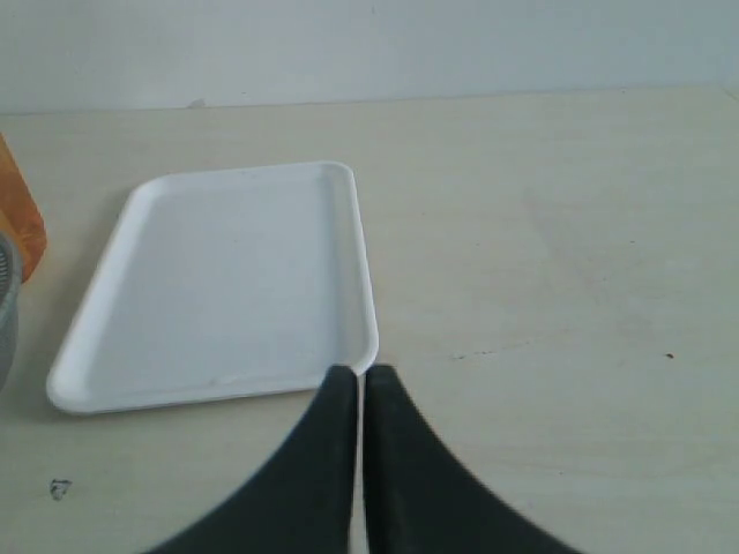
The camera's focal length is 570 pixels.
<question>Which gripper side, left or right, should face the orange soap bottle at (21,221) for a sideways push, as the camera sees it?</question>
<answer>left</answer>
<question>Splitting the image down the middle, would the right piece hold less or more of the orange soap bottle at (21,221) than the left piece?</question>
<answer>less</answer>
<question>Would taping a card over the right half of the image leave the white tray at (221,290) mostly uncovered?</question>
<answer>yes</answer>
